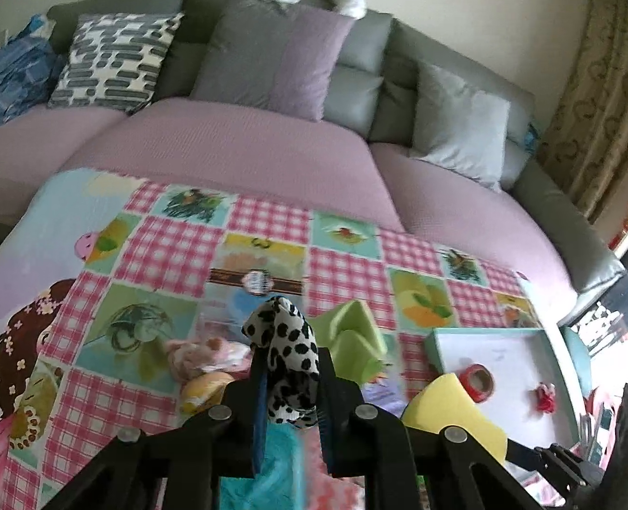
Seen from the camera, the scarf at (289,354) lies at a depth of 10.6 cm.
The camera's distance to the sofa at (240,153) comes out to 58.7 cm.
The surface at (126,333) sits 25.8 cm from the camera.
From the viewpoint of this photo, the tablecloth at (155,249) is 34.6 cm away.
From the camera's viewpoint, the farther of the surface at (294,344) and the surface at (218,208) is the surface at (218,208).
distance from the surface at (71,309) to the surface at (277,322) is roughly 29.5 cm
